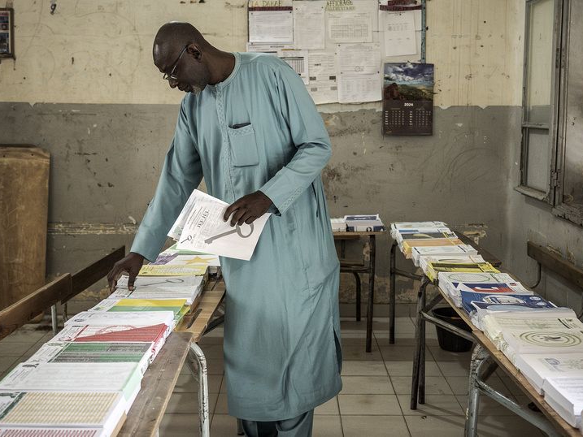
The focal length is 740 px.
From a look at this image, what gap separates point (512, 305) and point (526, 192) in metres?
2.37

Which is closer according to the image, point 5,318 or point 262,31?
point 5,318

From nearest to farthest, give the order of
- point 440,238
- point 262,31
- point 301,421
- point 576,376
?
point 576,376 → point 301,421 → point 440,238 → point 262,31

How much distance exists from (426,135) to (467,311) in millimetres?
2955

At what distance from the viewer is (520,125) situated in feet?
16.8

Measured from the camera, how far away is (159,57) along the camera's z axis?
2390mm

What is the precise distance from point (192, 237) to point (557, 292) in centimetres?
275

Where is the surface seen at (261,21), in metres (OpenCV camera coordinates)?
(-0.22, -1.43, 5.35)

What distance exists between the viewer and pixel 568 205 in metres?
4.14

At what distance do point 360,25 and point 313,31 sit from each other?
0.35 meters

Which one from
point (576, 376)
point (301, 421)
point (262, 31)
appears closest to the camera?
point (576, 376)

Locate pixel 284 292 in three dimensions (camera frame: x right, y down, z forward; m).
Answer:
(-0.03, 0.26, 2.61)

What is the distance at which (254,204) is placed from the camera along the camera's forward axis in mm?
2364

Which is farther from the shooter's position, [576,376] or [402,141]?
[402,141]

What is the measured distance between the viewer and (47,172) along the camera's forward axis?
214 inches

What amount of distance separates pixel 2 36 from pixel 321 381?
396cm

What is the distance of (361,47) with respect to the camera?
212 inches

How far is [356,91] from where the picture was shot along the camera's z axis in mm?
5430

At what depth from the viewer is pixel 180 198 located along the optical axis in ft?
9.30

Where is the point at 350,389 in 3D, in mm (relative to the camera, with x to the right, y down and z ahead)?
(329, 960, 4131)

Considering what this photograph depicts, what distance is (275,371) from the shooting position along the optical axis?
2.64 metres

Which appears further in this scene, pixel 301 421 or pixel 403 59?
pixel 403 59

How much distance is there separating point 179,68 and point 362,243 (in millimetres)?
3476
